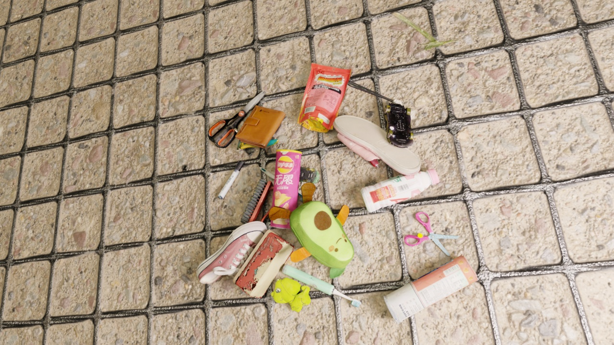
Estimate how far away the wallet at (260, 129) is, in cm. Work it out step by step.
Edges: (270, 108), (249, 144)
Physical size across the line of sight ≈ 12.4 cm
Apparent size = √((270 - 249)² + (144 - 108)²) = 42 px
Focal length ≈ 440 px
Distance = focal length × physical size / apparent size = 440 × 12.4 / 42 = 129.9 cm
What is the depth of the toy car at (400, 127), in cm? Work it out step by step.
Edges: (396, 103), (400, 147)
Physical size across the line of sight ≈ 11.9 cm
Apparent size = √((400 - 396)² + (147 - 103)²) = 44 px
Distance = focal length × physical size / apparent size = 440 × 11.9 / 44 = 119.0 cm
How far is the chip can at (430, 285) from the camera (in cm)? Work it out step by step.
Edges: (389, 310), (471, 266)
Physical size across the line of sight ≈ 21.9 cm
Apparent size = √((471 - 389)² + (310 - 266)²) = 93 px
Distance = focal length × physical size / apparent size = 440 × 21.9 / 93 = 103.6 cm
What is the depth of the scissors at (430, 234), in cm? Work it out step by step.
Edges: (405, 235), (449, 256)
Physical size across the line of sight ≈ 12.2 cm
Apparent size = √((449 - 405)² + (256 - 235)²) = 49 px
Distance = focal length × physical size / apparent size = 440 × 12.2 / 49 = 109.6 cm
